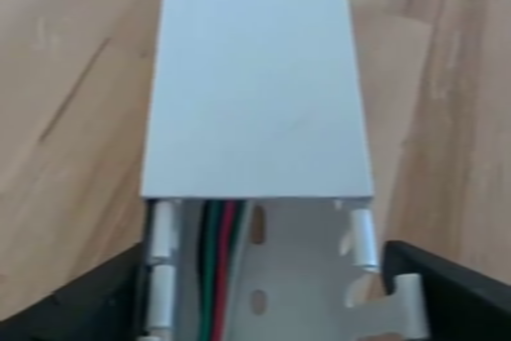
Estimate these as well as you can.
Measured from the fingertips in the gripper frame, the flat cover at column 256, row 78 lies 6 mm to the left, 47 mm up and 8 mm forward.
